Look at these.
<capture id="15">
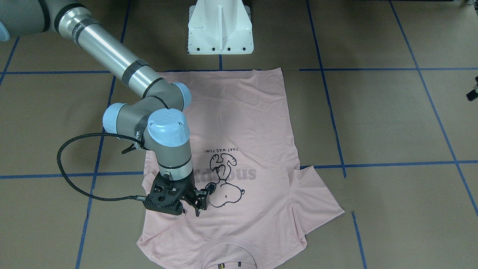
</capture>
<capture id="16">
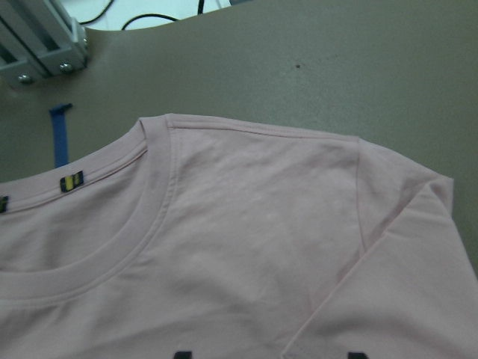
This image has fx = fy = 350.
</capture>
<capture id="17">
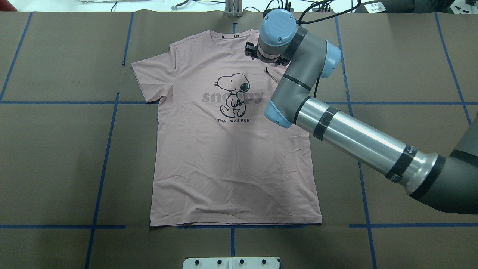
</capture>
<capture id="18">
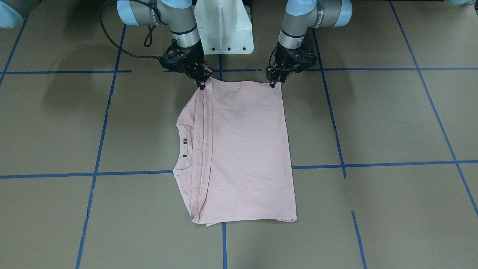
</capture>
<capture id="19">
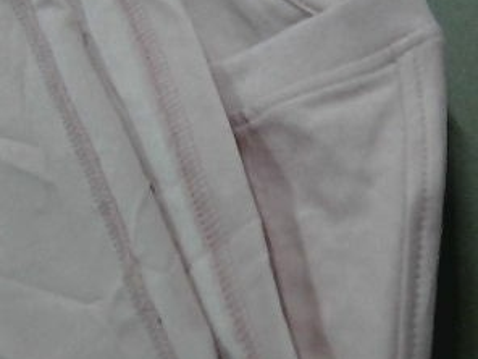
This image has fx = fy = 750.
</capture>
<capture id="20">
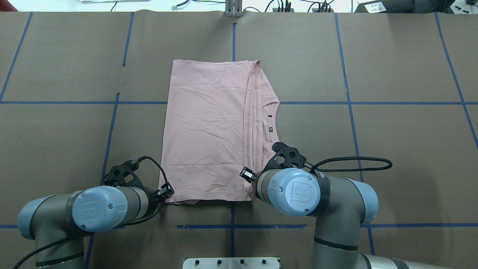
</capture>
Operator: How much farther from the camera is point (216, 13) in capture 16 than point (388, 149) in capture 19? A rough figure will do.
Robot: 88 mm
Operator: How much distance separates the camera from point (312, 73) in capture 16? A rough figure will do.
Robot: about 259 mm
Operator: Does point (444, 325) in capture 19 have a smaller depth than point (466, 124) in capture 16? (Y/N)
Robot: Y
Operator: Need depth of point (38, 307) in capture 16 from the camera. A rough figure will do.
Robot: about 210 mm
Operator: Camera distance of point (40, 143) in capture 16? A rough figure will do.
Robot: about 256 mm
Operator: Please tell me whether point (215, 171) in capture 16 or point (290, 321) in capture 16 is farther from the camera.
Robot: point (215, 171) in capture 16
